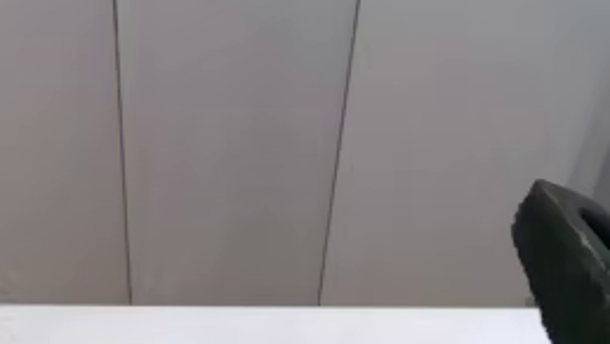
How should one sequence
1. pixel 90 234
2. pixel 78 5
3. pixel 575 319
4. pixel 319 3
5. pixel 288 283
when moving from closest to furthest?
pixel 575 319
pixel 78 5
pixel 319 3
pixel 90 234
pixel 288 283

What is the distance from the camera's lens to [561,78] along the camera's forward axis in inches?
45.58

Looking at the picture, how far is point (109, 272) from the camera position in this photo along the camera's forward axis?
4.838 ft

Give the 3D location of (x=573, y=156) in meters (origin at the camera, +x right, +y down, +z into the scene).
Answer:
(0.377, -0.019, 1.196)

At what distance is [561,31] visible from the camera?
1.13m

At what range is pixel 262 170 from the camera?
4.703 ft

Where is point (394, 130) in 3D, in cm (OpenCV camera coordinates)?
(14.1, -6.6, 133.2)

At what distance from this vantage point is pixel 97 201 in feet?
4.53

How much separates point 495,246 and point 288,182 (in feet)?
1.24

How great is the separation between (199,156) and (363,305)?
0.45 metres

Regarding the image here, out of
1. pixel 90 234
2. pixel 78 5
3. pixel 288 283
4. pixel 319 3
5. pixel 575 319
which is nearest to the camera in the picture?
pixel 575 319

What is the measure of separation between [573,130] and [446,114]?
18.7cm

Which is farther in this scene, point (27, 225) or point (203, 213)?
point (203, 213)

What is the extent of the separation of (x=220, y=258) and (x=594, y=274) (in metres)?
1.44

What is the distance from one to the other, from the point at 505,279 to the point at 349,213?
292mm

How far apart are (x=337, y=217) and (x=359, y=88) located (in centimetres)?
28.3

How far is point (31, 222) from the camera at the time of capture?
1.34 metres

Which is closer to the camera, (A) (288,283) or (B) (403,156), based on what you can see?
(B) (403,156)

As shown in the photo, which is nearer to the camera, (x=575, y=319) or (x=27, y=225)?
(x=575, y=319)

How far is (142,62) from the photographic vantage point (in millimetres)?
1253

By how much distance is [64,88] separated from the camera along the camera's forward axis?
1233mm

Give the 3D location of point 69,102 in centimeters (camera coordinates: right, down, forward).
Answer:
(-39.7, -11.9, 124.9)

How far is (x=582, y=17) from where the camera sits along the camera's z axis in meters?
1.11
